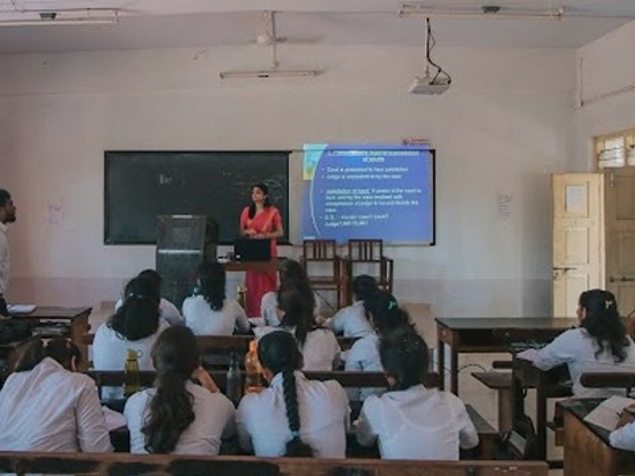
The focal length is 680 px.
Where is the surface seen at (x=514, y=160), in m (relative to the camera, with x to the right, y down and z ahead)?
(2.43, -0.97, 8.71)

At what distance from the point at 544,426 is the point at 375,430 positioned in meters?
1.81

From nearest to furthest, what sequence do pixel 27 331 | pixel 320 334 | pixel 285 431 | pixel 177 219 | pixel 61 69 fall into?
pixel 285 431, pixel 320 334, pixel 27 331, pixel 177 219, pixel 61 69

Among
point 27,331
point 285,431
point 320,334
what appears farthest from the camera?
point 27,331

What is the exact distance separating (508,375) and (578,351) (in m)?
0.99

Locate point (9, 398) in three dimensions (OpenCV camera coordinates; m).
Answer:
(-1.00, 0.52, 2.15)

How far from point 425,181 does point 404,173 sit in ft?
0.92

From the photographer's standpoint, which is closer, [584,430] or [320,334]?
[584,430]

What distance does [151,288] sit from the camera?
349 centimetres

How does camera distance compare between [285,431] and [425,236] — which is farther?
[425,236]

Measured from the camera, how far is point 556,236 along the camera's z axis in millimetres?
8093

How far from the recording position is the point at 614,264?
722 cm

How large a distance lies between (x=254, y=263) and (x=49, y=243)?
2.97 m

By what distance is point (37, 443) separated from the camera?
2.08m

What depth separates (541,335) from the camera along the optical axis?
168 inches

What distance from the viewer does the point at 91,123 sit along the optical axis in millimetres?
8322

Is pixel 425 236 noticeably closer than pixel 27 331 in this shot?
No

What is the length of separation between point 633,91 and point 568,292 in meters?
2.30

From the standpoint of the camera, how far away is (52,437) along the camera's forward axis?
210 centimetres

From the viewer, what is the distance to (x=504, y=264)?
871 cm

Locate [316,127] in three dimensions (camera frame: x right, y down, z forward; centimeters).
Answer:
(-2, -136, 845)

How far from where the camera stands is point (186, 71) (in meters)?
8.34

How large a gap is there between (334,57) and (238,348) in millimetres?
5579
